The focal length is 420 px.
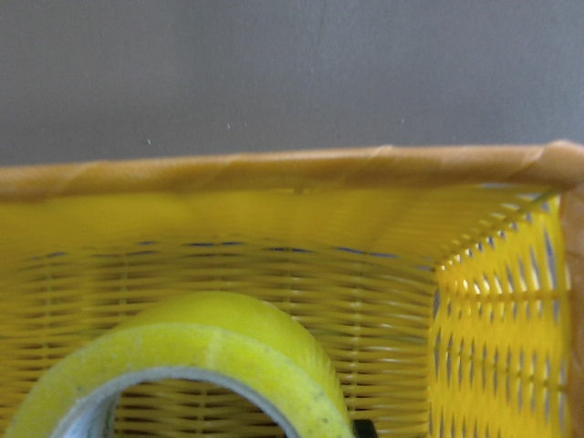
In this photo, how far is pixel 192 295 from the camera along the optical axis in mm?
143

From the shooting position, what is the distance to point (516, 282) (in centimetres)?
14.6

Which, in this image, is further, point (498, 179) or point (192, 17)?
point (192, 17)

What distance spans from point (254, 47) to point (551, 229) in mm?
145

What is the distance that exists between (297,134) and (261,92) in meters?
0.026

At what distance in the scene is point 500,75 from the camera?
190 mm

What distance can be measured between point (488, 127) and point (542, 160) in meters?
0.071

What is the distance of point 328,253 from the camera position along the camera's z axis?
0.599ft

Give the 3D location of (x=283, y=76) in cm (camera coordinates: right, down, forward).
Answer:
(-0.5, -6.6, 19.6)

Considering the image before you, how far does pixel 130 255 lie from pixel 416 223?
0.123m

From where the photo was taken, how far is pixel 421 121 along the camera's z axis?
0.192m

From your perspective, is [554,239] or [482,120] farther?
[482,120]

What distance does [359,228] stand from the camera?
163mm

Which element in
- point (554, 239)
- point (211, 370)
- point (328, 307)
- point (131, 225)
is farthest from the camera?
point (328, 307)

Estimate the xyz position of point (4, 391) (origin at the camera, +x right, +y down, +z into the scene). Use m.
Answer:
(-0.132, 0.079, 0.191)

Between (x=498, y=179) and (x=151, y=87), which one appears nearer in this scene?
(x=498, y=179)

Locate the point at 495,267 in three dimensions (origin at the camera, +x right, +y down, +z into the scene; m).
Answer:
(0.073, 0.018, 0.153)

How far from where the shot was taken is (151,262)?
0.188 metres

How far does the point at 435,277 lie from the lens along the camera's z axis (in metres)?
0.180

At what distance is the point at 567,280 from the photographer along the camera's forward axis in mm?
130

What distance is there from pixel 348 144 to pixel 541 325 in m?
0.105

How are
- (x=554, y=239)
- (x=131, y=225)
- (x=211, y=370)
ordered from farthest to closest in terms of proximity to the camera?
(x=131, y=225), (x=554, y=239), (x=211, y=370)

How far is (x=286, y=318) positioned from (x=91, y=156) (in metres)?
0.124
